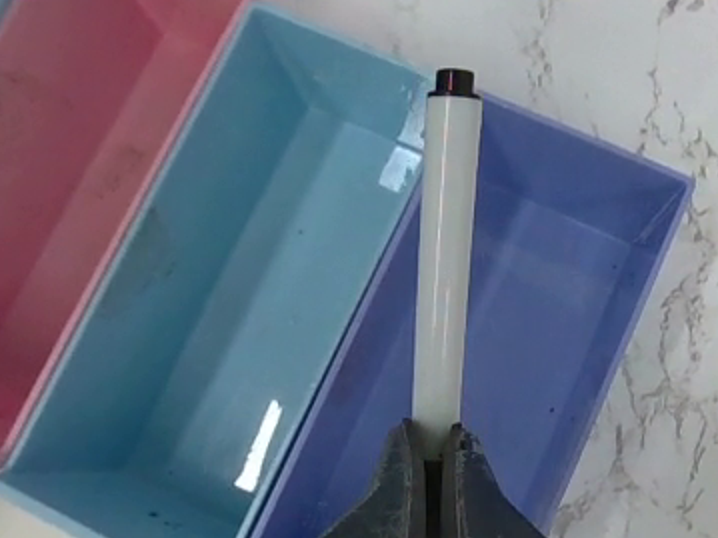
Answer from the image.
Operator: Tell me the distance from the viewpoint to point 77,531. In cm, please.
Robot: About 22.2 cm from the camera.
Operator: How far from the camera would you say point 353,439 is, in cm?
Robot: Estimated at 28.6 cm.
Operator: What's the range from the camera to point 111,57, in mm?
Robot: The depth is 319 mm.
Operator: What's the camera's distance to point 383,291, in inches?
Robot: It's about 9.2 in away.
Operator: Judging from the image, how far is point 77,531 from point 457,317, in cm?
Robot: I'd say 14.5 cm.
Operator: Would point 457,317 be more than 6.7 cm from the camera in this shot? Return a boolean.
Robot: True
